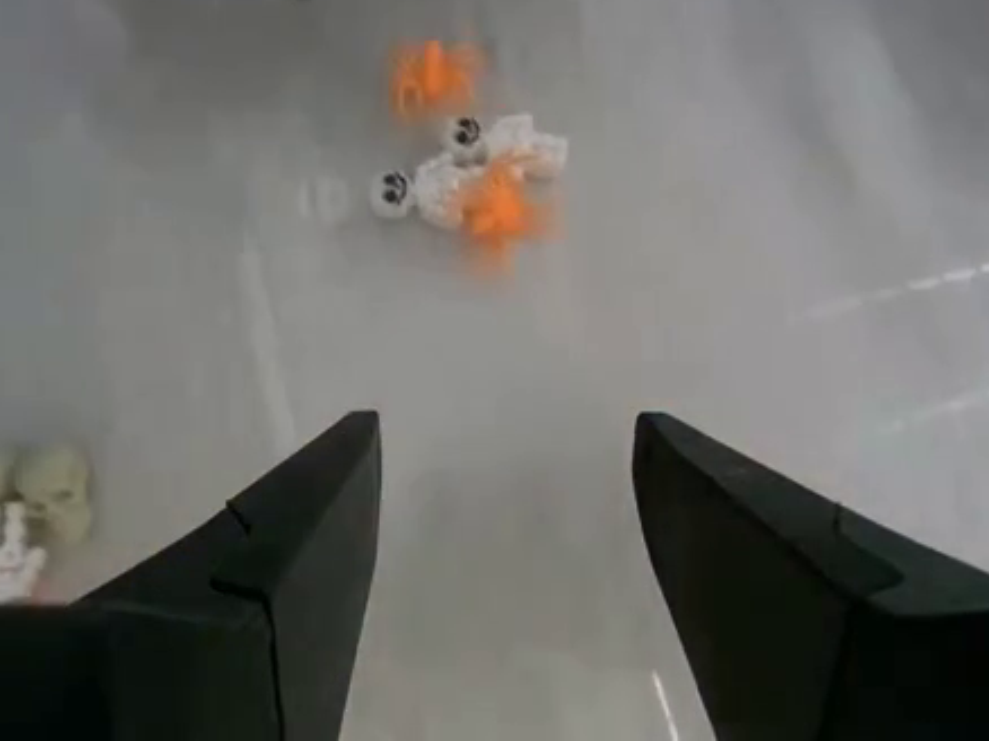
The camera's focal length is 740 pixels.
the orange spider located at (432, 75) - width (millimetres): 24
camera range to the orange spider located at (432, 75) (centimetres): 21.5
